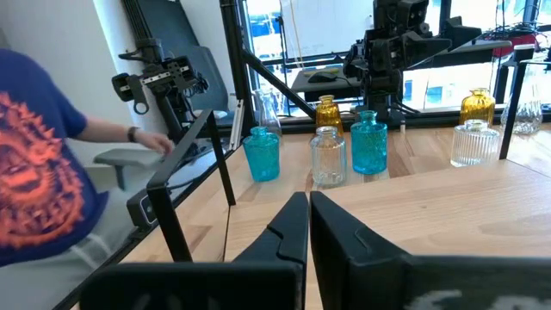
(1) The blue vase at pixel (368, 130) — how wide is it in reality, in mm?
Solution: 60 mm.
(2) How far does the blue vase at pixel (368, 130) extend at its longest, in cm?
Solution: 11.4 cm.
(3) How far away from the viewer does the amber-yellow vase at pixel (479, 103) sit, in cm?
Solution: 58.7 cm.
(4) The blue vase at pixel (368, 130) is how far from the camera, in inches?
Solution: 19.3 in.
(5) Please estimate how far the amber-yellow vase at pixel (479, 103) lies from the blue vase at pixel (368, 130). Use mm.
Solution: 292 mm.
